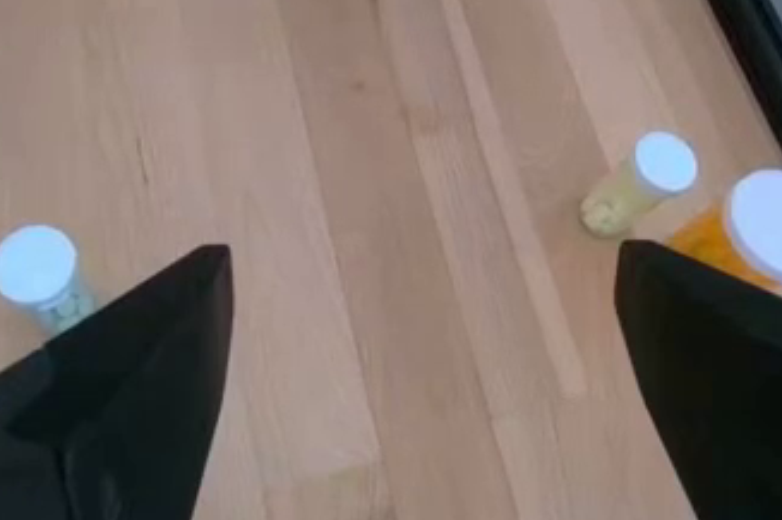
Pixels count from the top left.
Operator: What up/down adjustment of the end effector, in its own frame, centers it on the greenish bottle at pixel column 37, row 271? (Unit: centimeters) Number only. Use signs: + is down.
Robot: 7.1
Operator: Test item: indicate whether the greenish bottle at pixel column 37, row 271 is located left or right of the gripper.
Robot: left
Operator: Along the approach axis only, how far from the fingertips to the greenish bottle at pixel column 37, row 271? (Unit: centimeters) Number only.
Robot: 12.5
